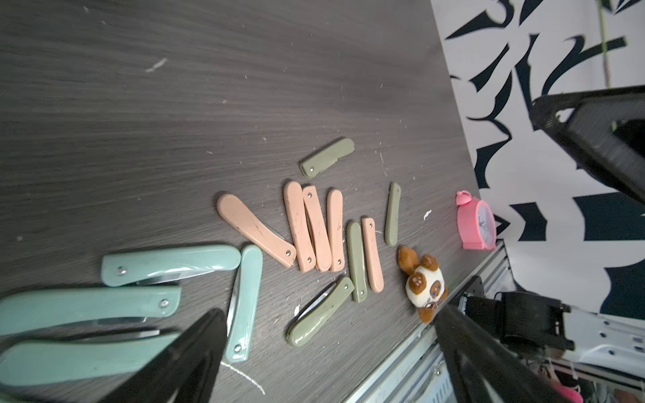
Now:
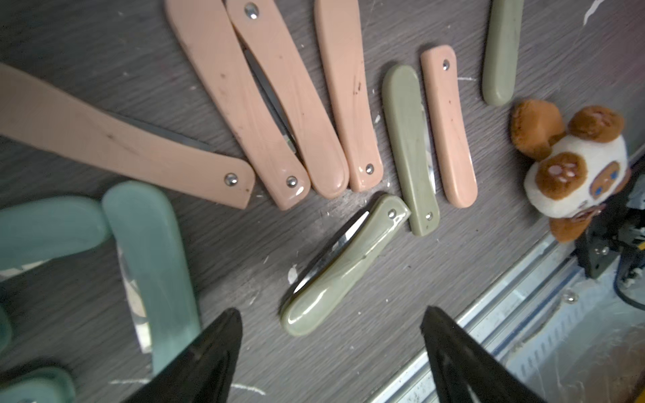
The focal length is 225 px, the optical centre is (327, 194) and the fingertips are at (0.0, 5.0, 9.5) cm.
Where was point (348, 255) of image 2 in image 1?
[325, 304]
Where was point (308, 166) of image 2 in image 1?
[316, 254]
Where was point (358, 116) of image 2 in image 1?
[338, 238]
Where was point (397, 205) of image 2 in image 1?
[348, 282]
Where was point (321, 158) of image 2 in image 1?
[322, 252]
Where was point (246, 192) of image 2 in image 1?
[292, 259]
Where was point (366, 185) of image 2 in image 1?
[337, 269]
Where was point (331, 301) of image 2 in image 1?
[313, 329]
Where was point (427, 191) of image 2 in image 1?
[362, 278]
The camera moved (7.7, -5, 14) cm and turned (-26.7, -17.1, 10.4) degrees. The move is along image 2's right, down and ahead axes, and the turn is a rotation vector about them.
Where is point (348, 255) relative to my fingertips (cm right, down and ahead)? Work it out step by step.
Match in image 1: (325, 304)
Lens distortion: small, but non-square pixels can throw off triangulation
Depth ≈ 13.4 cm
Right of the camera ≈ 1.3 cm
Down from the camera ≈ 3.4 cm
Offset = (right, down, depth) - fingertips = (1.3, 3.4, 13.4) - (0.0, 5.0, 9.5) = (1.3, -1.6, 3.9) cm
Between the fingers? no
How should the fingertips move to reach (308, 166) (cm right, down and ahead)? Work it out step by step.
Match in image 1: (316, 254)
Lens distortion: small
With the camera's turn undone = (316, 254) rotated by (26.7, 17.1, -10.4) degrees = (387, 142)
Shift in x = 387 - 308 = 79 px
Pixels from centre = 387 - 327 = 60 px
Depth = (focal length × move right - pixels from centre × move ahead) / shift = (225 × 7.7 - 60 × 14) / 79 = (1732.5 - 840) / 79 = 892.5 / 79 = 11.3 cm
Right of the camera = (x - centre x) × depth / focal length = (308 - 327) × 11.3 / 225 = -1.0 cm
Down from the camera = (y - centre y) × depth / focal length = (166 - 194) × 11.3 / 225 = -1.4 cm
Offset = (right, down, depth) - fingertips = (-1.0, -1.4, 11.3) - (0.0, 5.0, 9.5) = (-1.0, -6.4, 1.8) cm
Between the fingers? no
